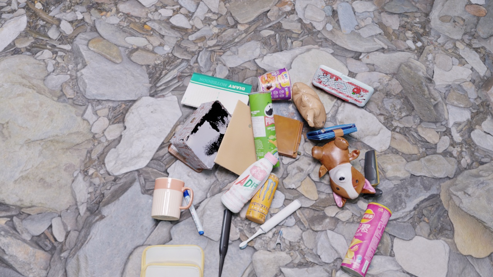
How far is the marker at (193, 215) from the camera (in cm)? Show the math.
Edges: (185, 190), (201, 235)
Physical size across the view ~ 13.8 cm
Apparent size = sqrt((201 - 185)**2 + (235 - 190)**2) = 48 px
Focal length ~ 350 px
Distance from the camera = focal length * physical size / apparent size = 350 * 13.8 / 48 = 100.6 cm
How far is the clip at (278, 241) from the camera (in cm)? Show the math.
Edges: (281, 229), (281, 250)
Physical size across the view ~ 5.9 cm
Apparent size = 250 - 229 = 21 px
Distance from the camera = focal length * physical size / apparent size = 350 * 5.9 / 21 = 98.3 cm
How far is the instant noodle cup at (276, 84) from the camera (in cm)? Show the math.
Edges: (258, 84), (291, 84)
Physical size across the view ~ 10.9 cm
Apparent size = 291 - 258 = 33 px
Distance from the camera = focal length * physical size / apparent size = 350 * 10.9 / 33 = 115.6 cm
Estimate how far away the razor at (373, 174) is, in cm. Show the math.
Edges: (366, 151), (374, 197)
Physical size across the view ~ 14.7 cm
Apparent size = sqrt((374 - 366)**2 + (197 - 151)**2) = 47 px
Distance from the camera = focal length * physical size / apparent size = 350 * 14.7 / 47 = 109.5 cm
